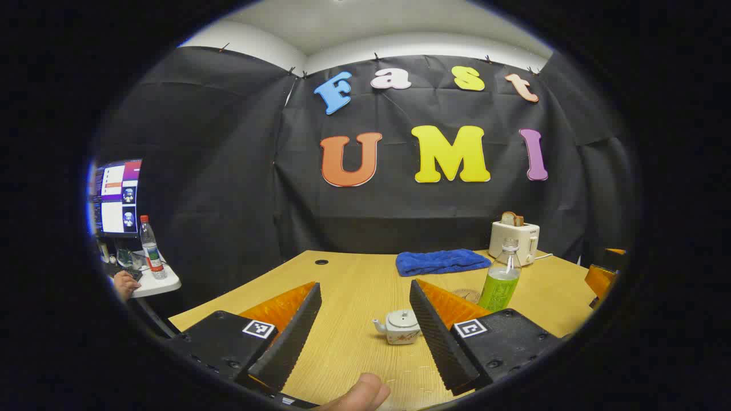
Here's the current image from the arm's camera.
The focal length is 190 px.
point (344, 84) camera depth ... 34.0 inches
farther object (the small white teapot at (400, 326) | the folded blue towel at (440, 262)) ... the folded blue towel
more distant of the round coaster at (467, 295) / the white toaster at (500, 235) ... the white toaster
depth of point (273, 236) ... 33.4 inches
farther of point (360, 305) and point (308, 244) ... point (308, 244)
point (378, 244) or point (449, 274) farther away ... point (378, 244)
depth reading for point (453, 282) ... 17.3 inches
